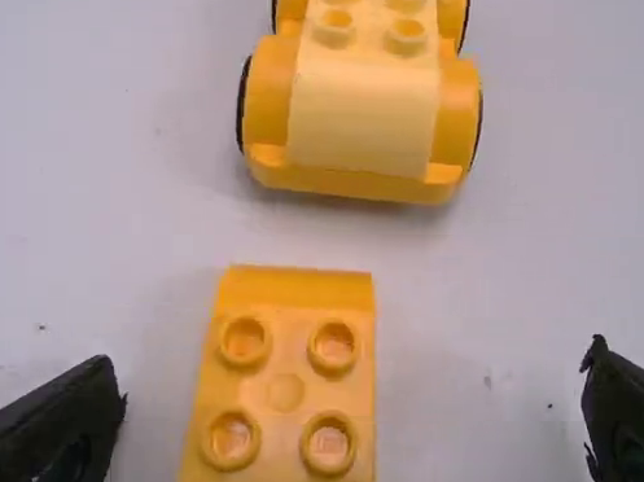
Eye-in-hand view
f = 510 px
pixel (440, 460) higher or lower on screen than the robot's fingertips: lower
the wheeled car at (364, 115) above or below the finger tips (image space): above
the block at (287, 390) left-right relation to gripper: left
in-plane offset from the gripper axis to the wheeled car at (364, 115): right 0.1 inches, then up 1.6 inches
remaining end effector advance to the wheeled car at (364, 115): 1.5 inches
